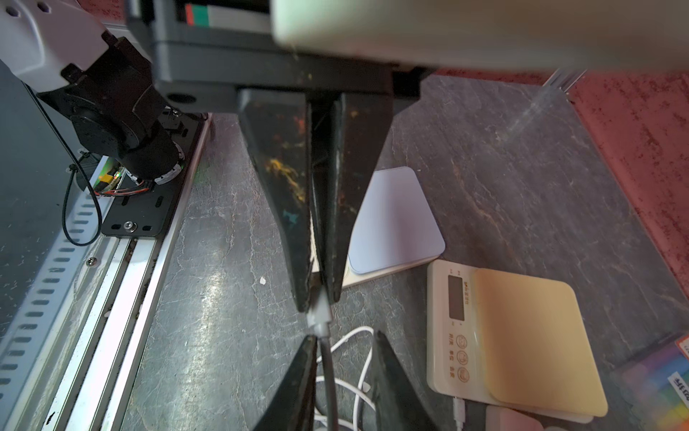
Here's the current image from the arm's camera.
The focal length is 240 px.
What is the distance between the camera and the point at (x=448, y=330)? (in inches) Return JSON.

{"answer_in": 10.8}

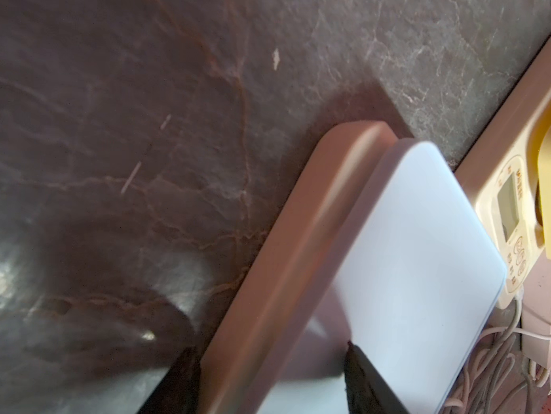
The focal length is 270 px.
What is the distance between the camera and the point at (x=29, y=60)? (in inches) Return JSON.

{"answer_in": 2.3}

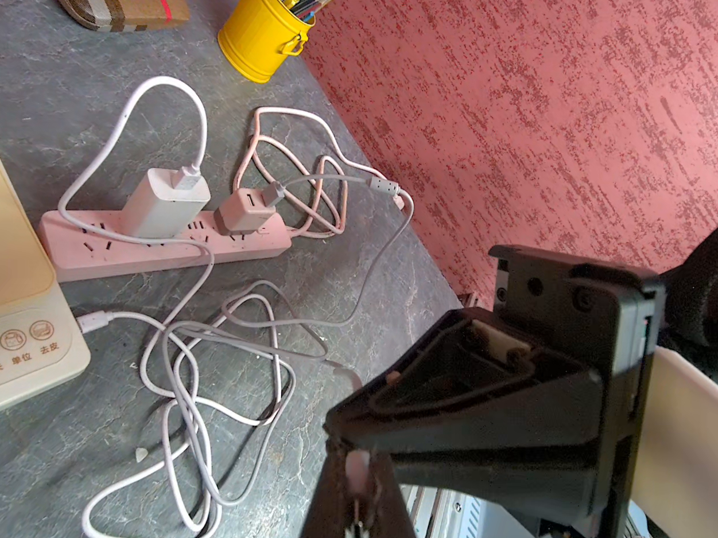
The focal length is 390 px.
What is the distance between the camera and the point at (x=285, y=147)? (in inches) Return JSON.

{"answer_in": 21.8}

